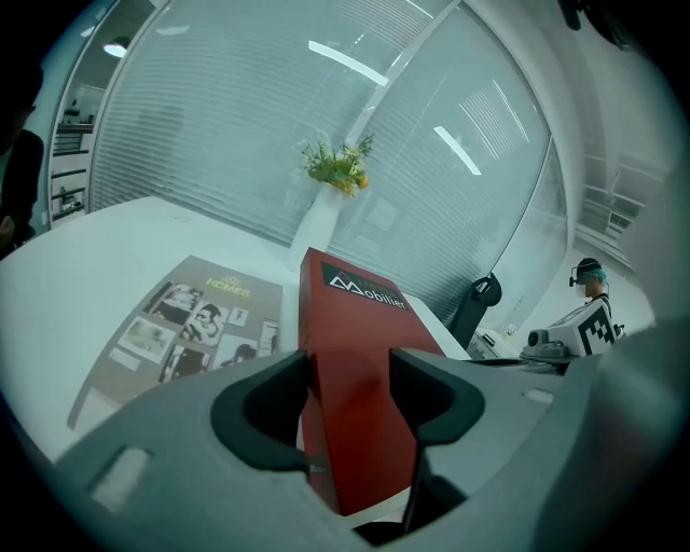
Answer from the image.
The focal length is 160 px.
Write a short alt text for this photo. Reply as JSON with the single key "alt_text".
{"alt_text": "A gripper's dark jaws at a red book on a white table, with a magazine and a vase of flowers nearby"}
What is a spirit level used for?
A spirit level is used to check whether a surface is perfectly horizontal or vertical.
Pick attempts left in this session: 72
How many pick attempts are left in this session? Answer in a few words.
72 pick attempts
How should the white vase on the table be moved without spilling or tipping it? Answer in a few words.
Slowly, keeping it upright
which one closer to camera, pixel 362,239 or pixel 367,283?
pixel 367,283
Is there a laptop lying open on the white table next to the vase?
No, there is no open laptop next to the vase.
